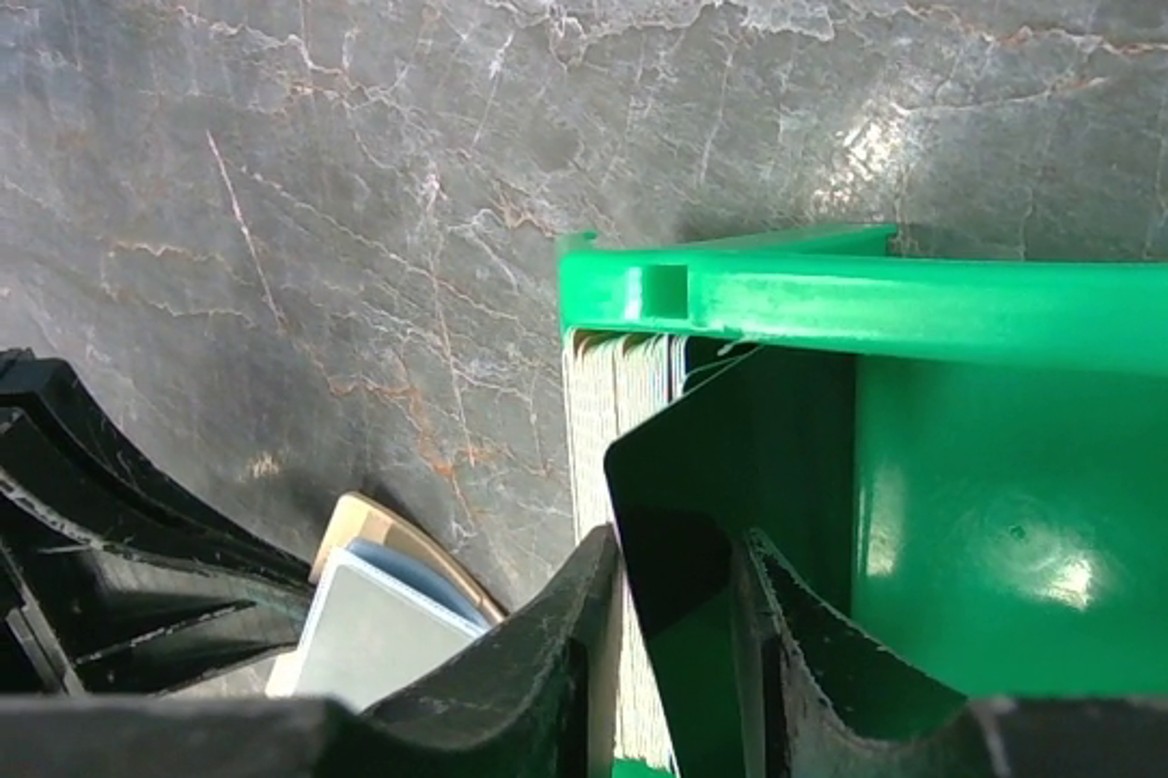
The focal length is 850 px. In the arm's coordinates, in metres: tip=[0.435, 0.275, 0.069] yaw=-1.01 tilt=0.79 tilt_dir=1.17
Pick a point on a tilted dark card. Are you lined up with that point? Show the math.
Tilted dark card: pixel (690, 570)
Spot straight below the gripper: (791, 465)
Gap right in the picture ≈ 0.009 m (measured parallel to the ground, though from here the point appears left of the landing spot)
Gap up in the picture ≈ 0.001 m
Picture right, in the arm's axes = (cos(yaw), sin(yaw)) = (cos(-1.01), sin(-1.01)) = (0.532, -0.847)
Picture up, in the arm's axes = (-sin(yaw), cos(yaw)) = (0.847, 0.532)
Move = gap right · picture right + gap up · picture up = 0.009 · (0.532, -0.847) + 0.001 · (0.847, 0.532) = (0.006, -0.007) m
Goal = tip + move = (0.435, 0.275) + (0.006, -0.007) = (0.441, 0.268) m
Distance to move = √(0.006² + (-0.007)²) = 0.009 m
Lined up (within 0.02 m)? 0.009 < 0.02, so yes
